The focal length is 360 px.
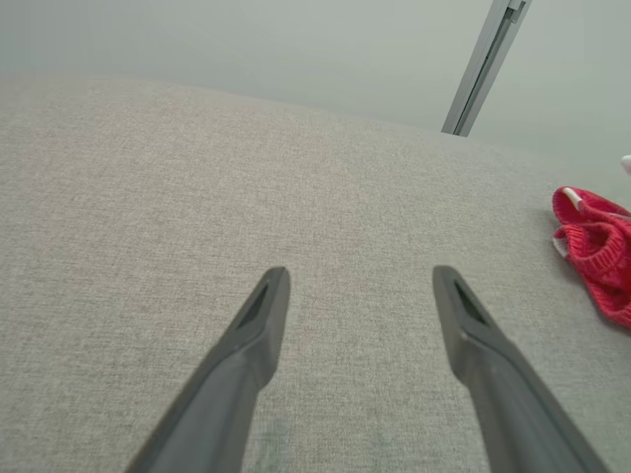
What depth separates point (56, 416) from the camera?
159 mm

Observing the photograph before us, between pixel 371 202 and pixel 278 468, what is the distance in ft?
0.612

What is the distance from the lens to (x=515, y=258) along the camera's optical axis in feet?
0.843

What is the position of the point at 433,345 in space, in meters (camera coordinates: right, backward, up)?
(0.066, -0.199, -0.062)

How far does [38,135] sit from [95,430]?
243 mm

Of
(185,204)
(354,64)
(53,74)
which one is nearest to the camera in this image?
(185,204)

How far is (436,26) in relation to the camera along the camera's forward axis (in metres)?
0.575

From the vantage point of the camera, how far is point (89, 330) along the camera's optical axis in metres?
0.186

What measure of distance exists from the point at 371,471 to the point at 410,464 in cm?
1.8

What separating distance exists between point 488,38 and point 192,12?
49.6cm

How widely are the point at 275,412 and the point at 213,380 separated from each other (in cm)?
11.0

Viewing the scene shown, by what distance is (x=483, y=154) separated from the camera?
0.398m

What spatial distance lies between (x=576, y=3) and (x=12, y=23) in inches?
36.09

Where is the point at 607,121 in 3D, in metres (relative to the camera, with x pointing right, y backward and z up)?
(0.617, -0.673, 0.245)

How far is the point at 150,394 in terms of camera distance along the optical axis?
16.9cm

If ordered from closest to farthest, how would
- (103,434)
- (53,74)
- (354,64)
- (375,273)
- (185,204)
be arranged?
(103,434) < (375,273) < (185,204) < (53,74) < (354,64)

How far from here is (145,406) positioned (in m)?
0.165

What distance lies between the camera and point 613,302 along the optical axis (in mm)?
223

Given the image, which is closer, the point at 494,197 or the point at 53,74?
the point at 494,197

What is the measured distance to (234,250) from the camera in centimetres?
23.0

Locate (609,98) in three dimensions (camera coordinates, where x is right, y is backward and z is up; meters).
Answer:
(0.594, -0.640, 0.281)

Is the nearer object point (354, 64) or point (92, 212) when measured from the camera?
point (92, 212)

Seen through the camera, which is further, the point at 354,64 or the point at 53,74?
the point at 354,64
